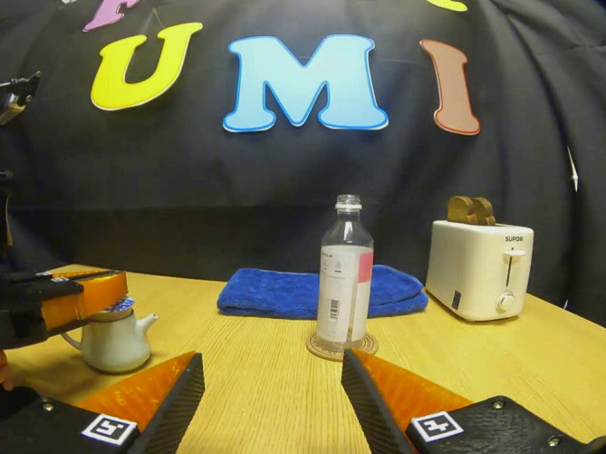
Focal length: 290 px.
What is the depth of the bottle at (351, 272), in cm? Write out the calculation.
Physical span: about 5.9 cm
Opposite edges: (319, 271), (372, 274)
Span in the image = sqrt((372 - 319)^2 + (274 - 271)^2) = 53 px
Distance = focal length * physical span / span in the image = 290 * 5.9 / 53 = 32.3 cm
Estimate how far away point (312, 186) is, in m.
0.589
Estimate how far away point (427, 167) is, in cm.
56.2
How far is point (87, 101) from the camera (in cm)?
58.4
